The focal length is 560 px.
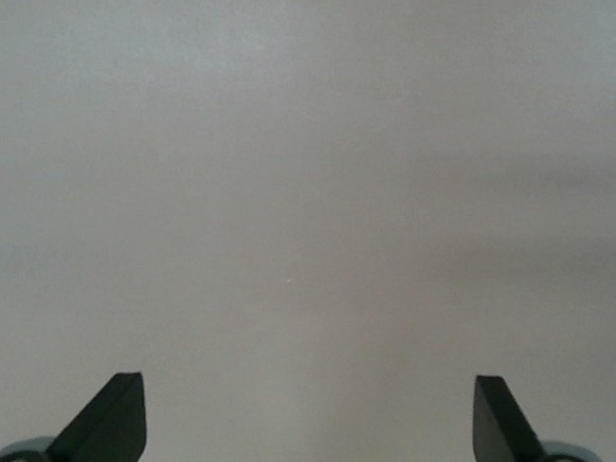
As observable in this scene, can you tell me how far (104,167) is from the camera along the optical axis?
648 millimetres

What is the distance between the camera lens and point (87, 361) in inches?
28.07

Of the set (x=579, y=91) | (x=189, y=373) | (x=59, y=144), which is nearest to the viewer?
(x=579, y=91)

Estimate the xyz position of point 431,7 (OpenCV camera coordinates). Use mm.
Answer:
(128, -232, 558)

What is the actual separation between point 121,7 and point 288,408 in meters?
0.498

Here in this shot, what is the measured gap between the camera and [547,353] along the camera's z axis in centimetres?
63.2

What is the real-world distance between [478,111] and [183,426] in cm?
51.9

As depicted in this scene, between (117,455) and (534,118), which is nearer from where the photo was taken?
(117,455)

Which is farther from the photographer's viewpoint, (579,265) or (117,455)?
(579,265)

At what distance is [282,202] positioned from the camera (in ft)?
2.067

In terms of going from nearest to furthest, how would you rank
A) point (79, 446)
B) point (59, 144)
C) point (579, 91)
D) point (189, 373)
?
1. point (79, 446)
2. point (579, 91)
3. point (59, 144)
4. point (189, 373)

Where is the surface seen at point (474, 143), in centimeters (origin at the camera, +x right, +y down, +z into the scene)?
(17.9, -9.5, 58.6)

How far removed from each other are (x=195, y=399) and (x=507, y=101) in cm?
50.7

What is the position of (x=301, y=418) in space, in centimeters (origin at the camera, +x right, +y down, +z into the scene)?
(-0.7, 22.7, 69.4)

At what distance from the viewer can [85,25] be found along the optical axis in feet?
2.002

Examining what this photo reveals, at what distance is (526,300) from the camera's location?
0.621 meters

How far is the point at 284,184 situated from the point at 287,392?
0.832ft

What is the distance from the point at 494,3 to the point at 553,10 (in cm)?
6.1

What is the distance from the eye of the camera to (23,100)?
0.641 m

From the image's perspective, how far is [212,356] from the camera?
689mm

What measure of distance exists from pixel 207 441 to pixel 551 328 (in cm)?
43.9

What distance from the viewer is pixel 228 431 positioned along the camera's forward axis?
0.712 meters

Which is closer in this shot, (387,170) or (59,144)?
(387,170)
